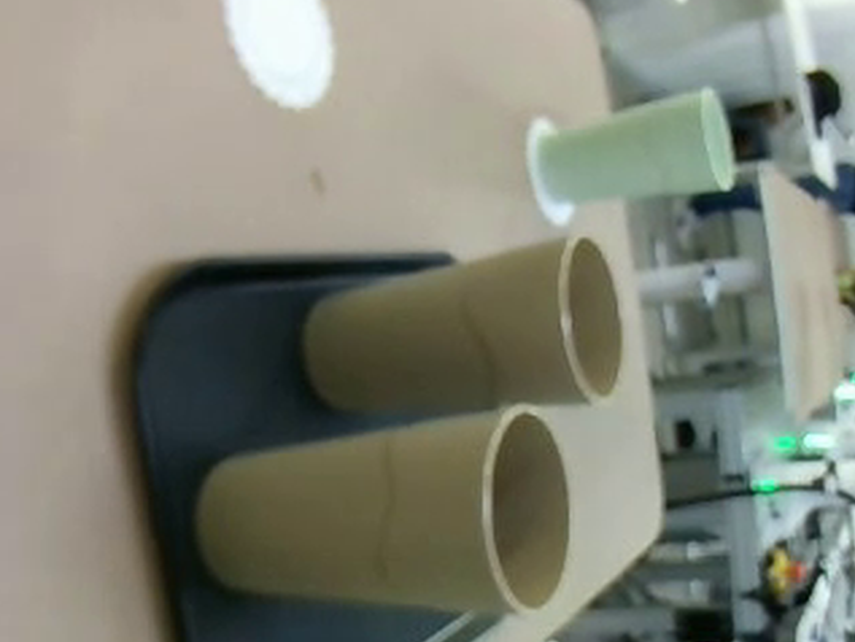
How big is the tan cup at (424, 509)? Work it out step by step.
True size: about 16.9 cm
Endpoints: (198, 509), (567, 509)
Size in the image = 567 - 198 = 369 px
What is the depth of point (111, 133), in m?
0.41
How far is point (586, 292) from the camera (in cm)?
50.6
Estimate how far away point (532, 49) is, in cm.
84.9
